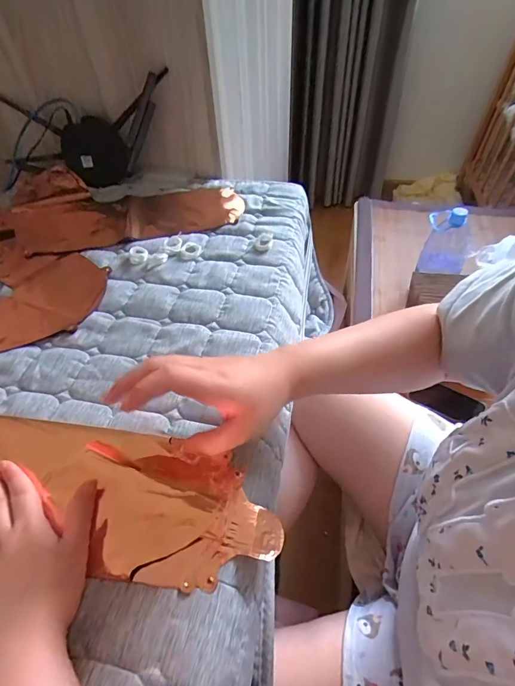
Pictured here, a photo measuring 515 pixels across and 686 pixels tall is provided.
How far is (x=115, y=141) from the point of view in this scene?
656 millimetres

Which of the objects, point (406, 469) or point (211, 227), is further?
point (211, 227)

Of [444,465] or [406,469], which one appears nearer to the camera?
[444,465]

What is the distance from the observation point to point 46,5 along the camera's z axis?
552 mm

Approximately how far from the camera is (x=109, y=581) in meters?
0.304

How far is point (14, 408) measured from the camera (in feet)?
1.342

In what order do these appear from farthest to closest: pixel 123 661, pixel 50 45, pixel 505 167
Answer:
pixel 505 167 > pixel 50 45 > pixel 123 661

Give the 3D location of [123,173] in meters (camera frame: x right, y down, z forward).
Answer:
(-0.240, -0.305, 0.681)

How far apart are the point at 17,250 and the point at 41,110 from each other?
0.269m

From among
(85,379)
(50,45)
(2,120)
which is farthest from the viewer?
(2,120)

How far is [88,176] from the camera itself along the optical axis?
693 mm

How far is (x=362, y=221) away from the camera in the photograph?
116.2 centimetres

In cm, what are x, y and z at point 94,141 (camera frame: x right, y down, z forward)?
(-28.3, -35.1, 65.9)

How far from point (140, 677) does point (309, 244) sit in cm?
66.9

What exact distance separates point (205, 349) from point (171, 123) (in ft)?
1.443

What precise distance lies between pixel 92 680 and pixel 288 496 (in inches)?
13.30

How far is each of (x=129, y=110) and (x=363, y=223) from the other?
2.460 ft

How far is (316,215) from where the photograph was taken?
5.649 ft

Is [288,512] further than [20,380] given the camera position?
Yes

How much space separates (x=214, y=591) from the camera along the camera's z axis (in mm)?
299

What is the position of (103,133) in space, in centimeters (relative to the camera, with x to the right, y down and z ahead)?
(-26.7, -36.2, 65.5)

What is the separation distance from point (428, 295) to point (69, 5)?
30.64 inches

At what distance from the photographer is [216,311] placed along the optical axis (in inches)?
19.33
